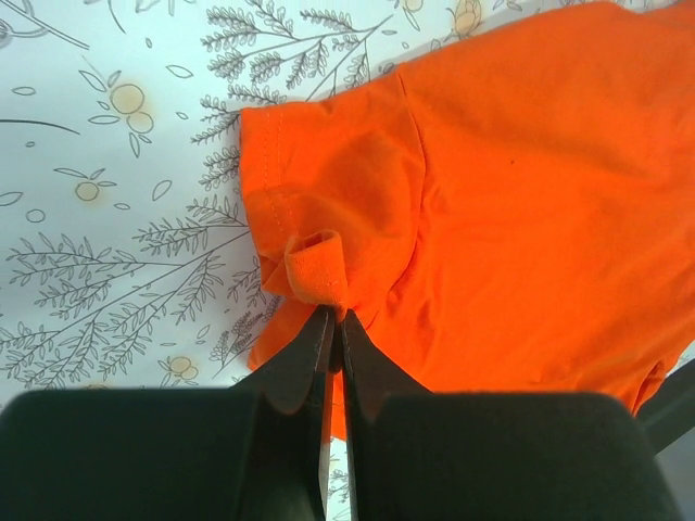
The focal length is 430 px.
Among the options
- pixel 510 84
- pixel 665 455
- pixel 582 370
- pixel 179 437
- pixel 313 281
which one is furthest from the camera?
pixel 665 455

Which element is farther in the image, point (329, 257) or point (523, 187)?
point (523, 187)

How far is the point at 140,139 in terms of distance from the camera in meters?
0.180

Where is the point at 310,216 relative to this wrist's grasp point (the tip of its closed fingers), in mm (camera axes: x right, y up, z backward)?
(-12, 41, -54)

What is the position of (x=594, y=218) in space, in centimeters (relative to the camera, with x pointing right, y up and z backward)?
(18.5, 3.3, -30.5)

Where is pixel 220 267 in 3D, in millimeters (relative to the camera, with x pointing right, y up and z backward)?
(-59, -2, -214)

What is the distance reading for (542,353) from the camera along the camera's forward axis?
0.330 metres

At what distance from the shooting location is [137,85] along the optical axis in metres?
0.173

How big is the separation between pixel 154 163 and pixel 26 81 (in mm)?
52

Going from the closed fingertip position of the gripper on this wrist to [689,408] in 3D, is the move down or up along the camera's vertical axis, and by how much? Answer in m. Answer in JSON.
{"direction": "down", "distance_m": 0.150}

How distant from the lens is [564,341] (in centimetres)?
33.5

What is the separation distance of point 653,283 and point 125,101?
39.8 centimetres

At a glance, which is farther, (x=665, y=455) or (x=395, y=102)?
(x=665, y=455)

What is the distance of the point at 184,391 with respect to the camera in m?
0.034

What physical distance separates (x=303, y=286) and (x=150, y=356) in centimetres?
11.9

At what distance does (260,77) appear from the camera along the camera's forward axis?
0.624ft

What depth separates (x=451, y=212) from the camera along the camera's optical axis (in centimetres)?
25.3

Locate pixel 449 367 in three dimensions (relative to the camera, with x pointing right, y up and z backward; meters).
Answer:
(0.076, -0.071, -0.295)

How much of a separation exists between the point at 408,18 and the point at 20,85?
17.0 centimetres

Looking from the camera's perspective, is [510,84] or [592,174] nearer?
[510,84]

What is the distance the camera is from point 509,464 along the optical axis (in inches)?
1.18

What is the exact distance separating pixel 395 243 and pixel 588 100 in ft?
0.512

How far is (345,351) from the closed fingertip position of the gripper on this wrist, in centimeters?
4.8

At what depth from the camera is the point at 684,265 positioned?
0.354 metres

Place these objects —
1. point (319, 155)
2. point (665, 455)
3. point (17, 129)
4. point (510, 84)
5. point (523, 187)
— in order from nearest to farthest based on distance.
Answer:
point (17, 129)
point (319, 155)
point (510, 84)
point (523, 187)
point (665, 455)

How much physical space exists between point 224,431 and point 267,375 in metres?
0.055

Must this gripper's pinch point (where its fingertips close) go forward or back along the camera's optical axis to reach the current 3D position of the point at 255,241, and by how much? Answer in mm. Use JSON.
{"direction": "forward", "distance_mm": 50}
